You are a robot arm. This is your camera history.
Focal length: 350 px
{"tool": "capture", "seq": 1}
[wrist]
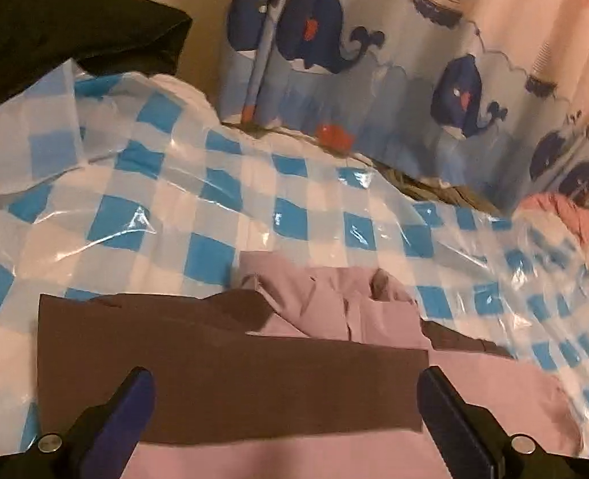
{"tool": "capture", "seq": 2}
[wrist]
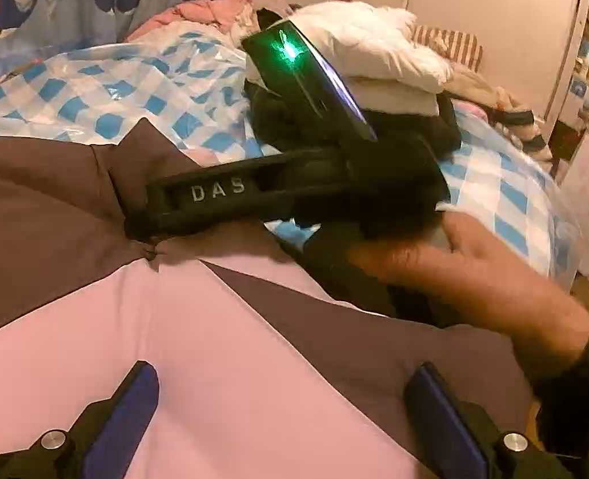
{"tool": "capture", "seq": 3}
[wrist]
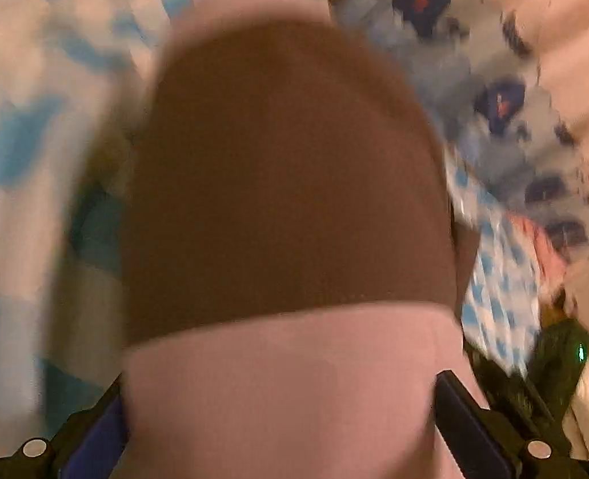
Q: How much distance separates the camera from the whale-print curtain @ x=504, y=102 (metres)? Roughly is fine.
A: 0.91 metres
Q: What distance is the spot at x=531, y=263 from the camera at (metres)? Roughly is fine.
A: 1.18 metres
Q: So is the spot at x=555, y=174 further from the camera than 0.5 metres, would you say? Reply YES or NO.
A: YES
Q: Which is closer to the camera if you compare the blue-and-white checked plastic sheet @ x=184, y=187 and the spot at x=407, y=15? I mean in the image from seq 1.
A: the blue-and-white checked plastic sheet @ x=184, y=187
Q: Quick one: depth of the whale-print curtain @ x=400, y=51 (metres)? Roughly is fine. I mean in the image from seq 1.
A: 0.74 metres
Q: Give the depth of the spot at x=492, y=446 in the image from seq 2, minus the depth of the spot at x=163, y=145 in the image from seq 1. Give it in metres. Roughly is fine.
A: -0.36 metres
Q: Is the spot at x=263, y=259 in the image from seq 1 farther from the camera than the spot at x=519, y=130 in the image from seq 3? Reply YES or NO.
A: NO
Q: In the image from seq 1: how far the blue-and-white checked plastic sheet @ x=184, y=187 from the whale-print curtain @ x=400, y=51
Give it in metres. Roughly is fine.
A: 0.65 metres
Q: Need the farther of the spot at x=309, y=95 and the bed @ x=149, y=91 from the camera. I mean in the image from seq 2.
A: the bed @ x=149, y=91
